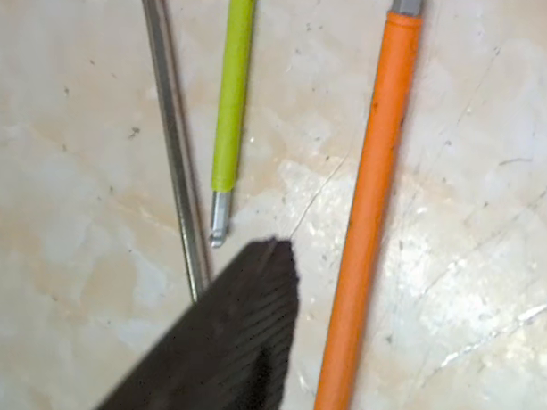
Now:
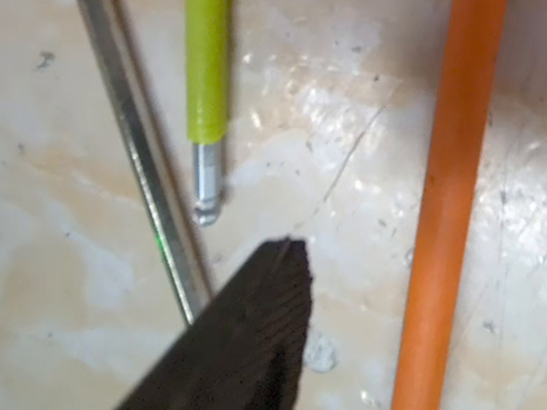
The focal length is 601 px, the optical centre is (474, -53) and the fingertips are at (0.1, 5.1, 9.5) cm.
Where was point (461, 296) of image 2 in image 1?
[371, 315]
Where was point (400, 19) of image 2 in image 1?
[343, 120]
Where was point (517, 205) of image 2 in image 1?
[409, 251]
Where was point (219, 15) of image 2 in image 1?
[237, 110]
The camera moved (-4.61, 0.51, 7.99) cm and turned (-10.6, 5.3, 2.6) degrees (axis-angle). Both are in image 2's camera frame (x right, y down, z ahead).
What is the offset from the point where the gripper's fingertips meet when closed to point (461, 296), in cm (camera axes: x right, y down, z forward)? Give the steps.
Match in image 1: (371, 315)
Lens distortion: small
Without the rotation = (371, 315) rotated by (10.6, -5.3, -2.6) degrees = (338, 186)
Disparity in x = 338 - 461 = -123 px
Pixels from centre = 338 - 474 = -136 px
Depth = (focal length · move right - pixels from centre · move ahead) / disparity = (601 · (-4.61) - (-136) · 7.99) / (-123) = (-2770.61 - (-1086.64)) / (-123) = -1683.97 / (-123) = 13.7 cm
Right of the camera ≈ -0.3 cm
Down from the camera ≈ 7.4 cm
From the fingertips = (right, down, depth) - fingertips = (-0.3, 7.4, 13.7) - (0.1, 5.1, 9.5) = (-0.4, 2.3, 4.2) cm
Would closing now pinch that exact spot? no
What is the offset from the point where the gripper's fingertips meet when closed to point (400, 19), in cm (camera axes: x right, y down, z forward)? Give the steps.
Match in image 1: (343, 120)
Lens distortion: small
Without the rotation = (343, 120) rotated by (10.6, -5.3, -2.6) degrees = (295, 14)
Disparity in x = 295 - 400 = -105 px
Pixels from centre = 295 - 474 = -179 px
Depth = (focal length · move right - pixels from centre · move ahead) / disparity = (601 · (-4.61) - (-179) · 7.99) / (-105) = (-2770.61 - (-1430.21)) / (-105) = -1340.4 / (-105) = 12.8 cm
Right of the camera = (x - centre x) · depth / focal length = (400 - 474) · 12.8 / 601 = -1.6 cm
Down from the camera = (y - centre y) · depth / focal length = (19 - (-53)) · 12.8 / 601 = 1.5 cm
From the fingertips = (right, down, depth) - fingertips = (-1.6, 1.5, 12.8) - (0.1, 5.1, 9.5) = (-1.7, -3.6, 3.3) cm
Would closing now pinch that exact spot? no
